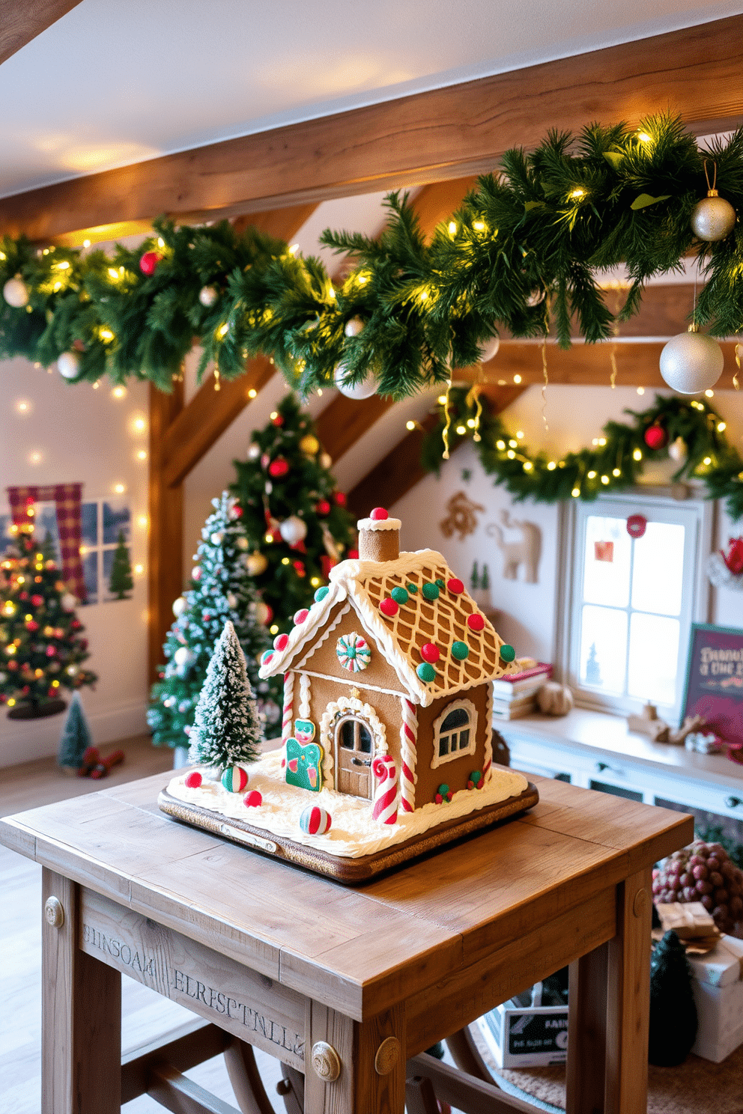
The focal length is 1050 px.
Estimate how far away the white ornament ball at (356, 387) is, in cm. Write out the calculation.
Edges: (334, 381), (378, 381)
Physical size ≈ 11.1 cm
Size in the image = 378 - 334 = 44 px
Distance from the camera = focal length · physical size / size in the image = 1050 · 11.1 / 44 = 264.9 cm
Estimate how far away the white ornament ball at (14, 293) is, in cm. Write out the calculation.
Edges: (16, 276), (16, 307)
Physical size ≈ 11.6 cm
Size in the image = 307 - 276 = 31 px
Distance from the camera = focal length · physical size / size in the image = 1050 · 11.6 / 31 = 392.9 cm
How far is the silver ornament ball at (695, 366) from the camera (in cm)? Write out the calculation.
Edges: (659, 362), (723, 362)
Physical size ≈ 12.7 cm
Size in the image = 723 - 659 = 64 px
Distance from the camera = focal length · physical size / size in the image = 1050 · 12.7 / 64 = 208.4 cm
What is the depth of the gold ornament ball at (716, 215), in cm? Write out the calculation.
Edges: (713, 195), (713, 241)
Physical size ≈ 8.7 cm
Size in the image = 241 - 195 = 46 px
Distance from the camera = focal length · physical size / size in the image = 1050 · 8.7 / 46 = 198.6 cm
